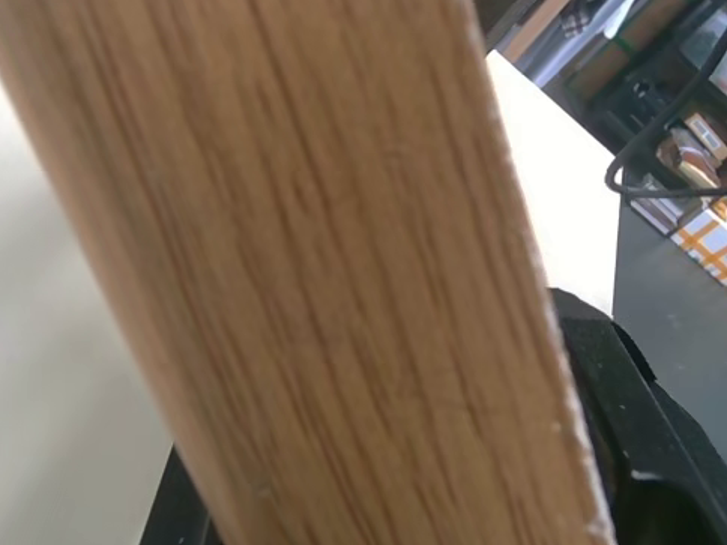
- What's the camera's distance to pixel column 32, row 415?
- ~17.3 cm.
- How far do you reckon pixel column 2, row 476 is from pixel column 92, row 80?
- ~14.9 cm.
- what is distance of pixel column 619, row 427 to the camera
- ~6.5 cm.
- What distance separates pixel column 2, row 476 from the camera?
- ~16.0 cm.
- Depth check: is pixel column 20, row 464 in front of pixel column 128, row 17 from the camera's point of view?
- No.
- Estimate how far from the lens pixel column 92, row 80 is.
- ~5.3 cm.
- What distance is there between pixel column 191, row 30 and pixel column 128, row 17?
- ~0.6 cm.
